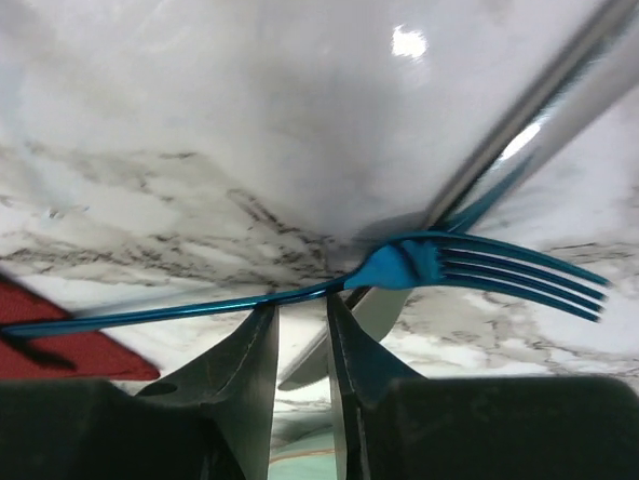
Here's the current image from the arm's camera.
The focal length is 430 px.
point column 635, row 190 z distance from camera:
10.8 cm
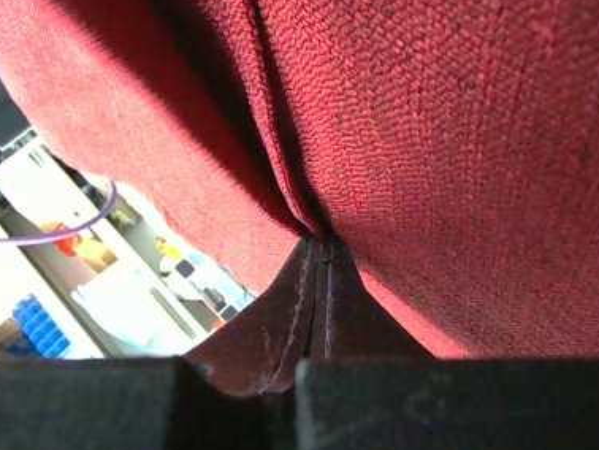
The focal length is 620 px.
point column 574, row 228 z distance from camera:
7.1 cm
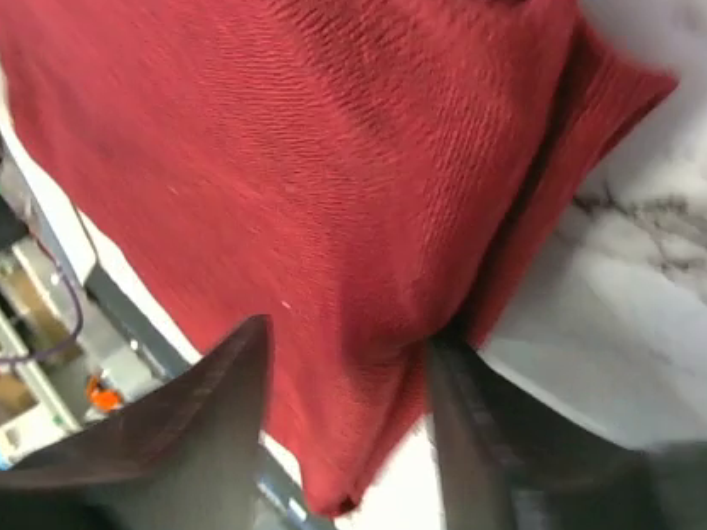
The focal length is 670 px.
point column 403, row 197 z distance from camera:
11.3 cm
